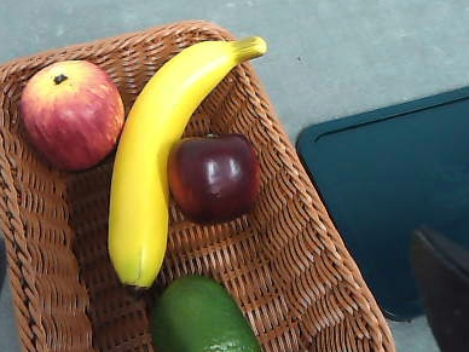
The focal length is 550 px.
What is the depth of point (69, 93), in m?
0.371
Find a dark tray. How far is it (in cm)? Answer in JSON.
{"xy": [456, 174], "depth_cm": 45.1}
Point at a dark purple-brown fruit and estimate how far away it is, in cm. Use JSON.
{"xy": [214, 177], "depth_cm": 35.9}
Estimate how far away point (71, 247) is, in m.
0.383
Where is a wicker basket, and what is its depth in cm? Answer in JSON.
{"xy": [6, 186], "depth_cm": 35.3}
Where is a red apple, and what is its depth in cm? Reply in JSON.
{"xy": [71, 114], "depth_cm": 36.8}
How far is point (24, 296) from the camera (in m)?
0.316
